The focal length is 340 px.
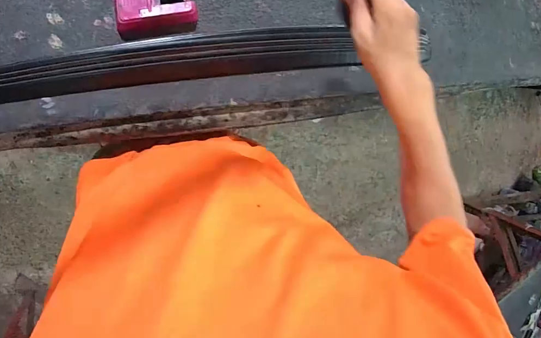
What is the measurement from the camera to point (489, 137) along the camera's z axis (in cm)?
188.5

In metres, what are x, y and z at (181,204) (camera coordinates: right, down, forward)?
(-0.083, 0.035, 0.308)

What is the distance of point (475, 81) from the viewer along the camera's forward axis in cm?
64.0

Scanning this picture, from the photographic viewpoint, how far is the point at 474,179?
194.0 centimetres

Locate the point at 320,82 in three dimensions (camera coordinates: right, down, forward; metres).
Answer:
(0.082, -0.134, 0.513)

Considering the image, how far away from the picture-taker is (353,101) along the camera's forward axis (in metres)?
0.563

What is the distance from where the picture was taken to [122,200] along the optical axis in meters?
0.323

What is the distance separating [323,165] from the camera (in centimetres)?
151.0

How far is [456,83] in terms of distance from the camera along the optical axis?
0.619 metres

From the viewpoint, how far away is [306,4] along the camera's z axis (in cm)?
47.3

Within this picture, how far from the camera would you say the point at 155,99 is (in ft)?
1.422
